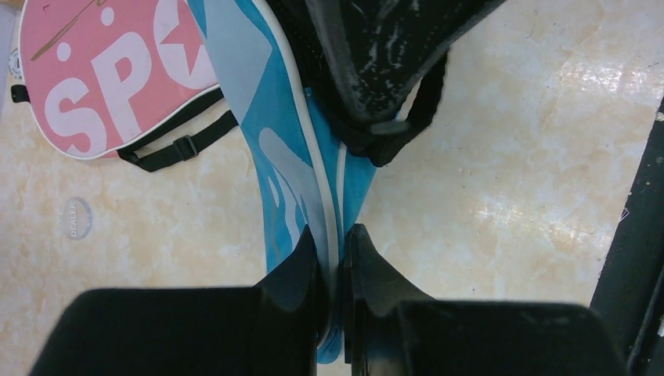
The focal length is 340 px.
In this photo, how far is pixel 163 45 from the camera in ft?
1.076

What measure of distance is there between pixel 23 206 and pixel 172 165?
25.4 centimetres

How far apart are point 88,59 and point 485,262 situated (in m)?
0.446

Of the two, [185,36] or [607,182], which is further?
[185,36]

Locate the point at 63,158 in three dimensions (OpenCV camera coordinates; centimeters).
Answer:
(-34.4, -3.7, 41.9)

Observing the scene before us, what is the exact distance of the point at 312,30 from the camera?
0.284 ft

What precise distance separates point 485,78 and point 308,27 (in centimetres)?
22.3

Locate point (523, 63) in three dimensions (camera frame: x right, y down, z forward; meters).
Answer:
(0.143, -0.095, 0.257)

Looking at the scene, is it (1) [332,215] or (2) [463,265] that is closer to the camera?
(1) [332,215]

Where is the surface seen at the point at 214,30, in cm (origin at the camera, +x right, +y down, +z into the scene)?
(-3.8, -4.9, 10.3)

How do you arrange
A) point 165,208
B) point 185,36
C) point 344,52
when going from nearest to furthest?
point 344,52
point 185,36
point 165,208

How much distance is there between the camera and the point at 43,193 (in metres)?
0.430

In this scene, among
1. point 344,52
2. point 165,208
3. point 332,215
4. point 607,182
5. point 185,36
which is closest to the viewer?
point 344,52

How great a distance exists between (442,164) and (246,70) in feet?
0.690

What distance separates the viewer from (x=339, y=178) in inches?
3.86

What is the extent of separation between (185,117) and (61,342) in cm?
34.9

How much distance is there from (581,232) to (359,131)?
0.237 metres

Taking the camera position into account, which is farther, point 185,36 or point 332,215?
point 185,36

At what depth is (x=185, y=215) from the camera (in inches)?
14.18

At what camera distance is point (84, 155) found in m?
0.373

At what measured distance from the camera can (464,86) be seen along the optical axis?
0.271m

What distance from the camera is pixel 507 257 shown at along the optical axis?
0.263 m

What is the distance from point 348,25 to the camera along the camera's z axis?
0.064 metres
